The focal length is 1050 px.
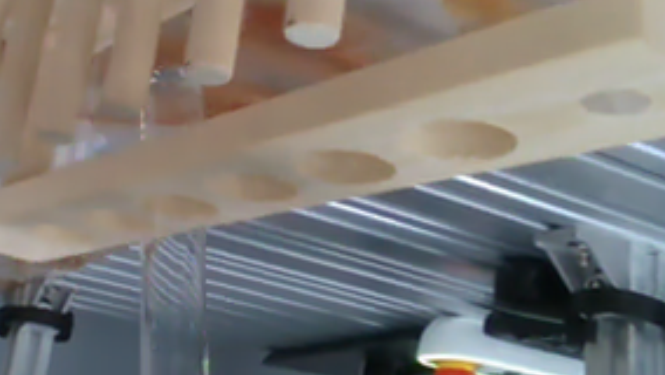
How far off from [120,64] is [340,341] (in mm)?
698

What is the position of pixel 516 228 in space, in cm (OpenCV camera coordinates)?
(9.0, 2.0, 54.1)

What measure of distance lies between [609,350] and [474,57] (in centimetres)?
39.4

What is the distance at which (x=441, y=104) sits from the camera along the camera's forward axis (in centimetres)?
18.4

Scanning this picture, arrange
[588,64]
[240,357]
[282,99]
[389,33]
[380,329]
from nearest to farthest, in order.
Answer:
[588,64]
[282,99]
[389,33]
[380,329]
[240,357]

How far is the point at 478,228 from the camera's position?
547 mm

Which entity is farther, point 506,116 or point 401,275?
point 401,275

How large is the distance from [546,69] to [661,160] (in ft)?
0.932

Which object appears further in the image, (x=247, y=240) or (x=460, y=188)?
(x=247, y=240)

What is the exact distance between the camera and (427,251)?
1.975ft

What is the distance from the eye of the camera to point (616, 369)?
0.534 m

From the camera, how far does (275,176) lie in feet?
0.758

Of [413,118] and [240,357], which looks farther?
[240,357]

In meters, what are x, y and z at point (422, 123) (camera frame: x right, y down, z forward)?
(0.016, -0.012, 0.193)

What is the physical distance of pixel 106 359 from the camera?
1.071 m

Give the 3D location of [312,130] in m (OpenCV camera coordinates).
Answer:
(-0.004, -0.011, 0.203)

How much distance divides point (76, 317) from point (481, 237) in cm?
59.8

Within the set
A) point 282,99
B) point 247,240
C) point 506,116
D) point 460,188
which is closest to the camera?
point 506,116

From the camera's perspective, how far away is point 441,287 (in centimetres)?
67.9

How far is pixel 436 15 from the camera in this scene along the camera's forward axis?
33.0 cm

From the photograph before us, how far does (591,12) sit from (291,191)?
95 millimetres

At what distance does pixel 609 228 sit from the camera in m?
0.526

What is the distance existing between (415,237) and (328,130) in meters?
0.380
